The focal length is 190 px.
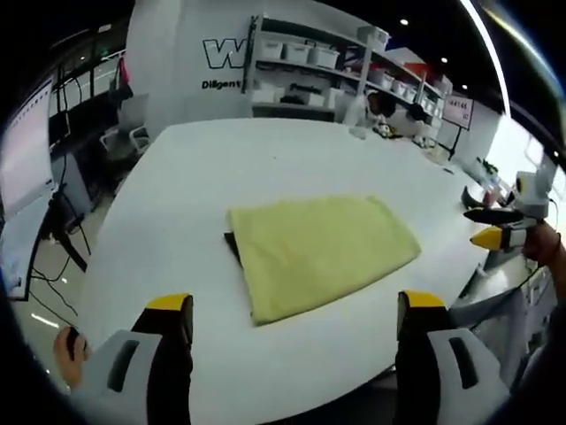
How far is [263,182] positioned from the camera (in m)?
0.450

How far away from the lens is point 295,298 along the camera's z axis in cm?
23.6

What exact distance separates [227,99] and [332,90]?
170.4 cm

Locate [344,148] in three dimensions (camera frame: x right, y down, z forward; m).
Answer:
(0.247, -0.279, 0.756)

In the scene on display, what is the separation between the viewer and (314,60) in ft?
5.476

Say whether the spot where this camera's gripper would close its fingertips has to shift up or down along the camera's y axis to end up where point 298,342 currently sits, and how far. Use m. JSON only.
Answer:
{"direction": "down", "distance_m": 0.108}

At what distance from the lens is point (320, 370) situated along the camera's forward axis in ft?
0.530

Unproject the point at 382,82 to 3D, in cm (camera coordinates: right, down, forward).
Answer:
(148.2, -202.4, 213.1)

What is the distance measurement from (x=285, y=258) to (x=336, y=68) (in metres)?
3.221

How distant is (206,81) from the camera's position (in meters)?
1.867

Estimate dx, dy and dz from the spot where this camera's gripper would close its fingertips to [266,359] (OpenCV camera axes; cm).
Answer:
(-2.2, 12.0, 4.5)

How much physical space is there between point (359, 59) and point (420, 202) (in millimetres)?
2978

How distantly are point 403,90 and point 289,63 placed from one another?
213.5 centimetres

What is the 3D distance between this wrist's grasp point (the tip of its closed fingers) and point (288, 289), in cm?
13.4

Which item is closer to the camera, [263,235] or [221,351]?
[221,351]

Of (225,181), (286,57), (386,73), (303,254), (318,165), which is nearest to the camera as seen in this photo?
(303,254)

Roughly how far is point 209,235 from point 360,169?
0.523m

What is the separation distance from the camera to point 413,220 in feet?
1.366

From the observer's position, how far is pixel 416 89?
2.488 metres

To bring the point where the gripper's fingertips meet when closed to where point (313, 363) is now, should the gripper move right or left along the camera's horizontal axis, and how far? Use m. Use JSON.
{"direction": "right", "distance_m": 0.033}

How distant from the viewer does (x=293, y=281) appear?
0.258 m

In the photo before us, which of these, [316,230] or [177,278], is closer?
[177,278]

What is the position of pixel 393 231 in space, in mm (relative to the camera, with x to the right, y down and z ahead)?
(235, 42, 369)

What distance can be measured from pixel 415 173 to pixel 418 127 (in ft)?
5.484

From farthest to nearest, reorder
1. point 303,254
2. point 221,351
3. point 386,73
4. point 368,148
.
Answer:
1. point 386,73
2. point 368,148
3. point 303,254
4. point 221,351

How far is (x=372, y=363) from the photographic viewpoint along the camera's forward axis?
0.165 meters

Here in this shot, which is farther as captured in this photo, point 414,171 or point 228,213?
point 414,171
